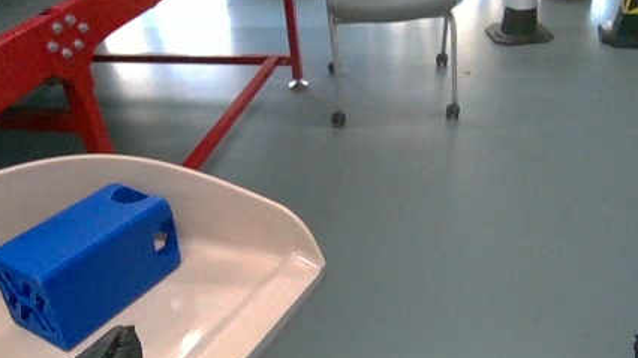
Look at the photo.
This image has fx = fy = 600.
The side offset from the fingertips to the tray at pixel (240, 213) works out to 6 cm to the left.
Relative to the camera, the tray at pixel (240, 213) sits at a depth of 34 cm.
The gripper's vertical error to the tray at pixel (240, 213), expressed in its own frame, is 10 cm down.
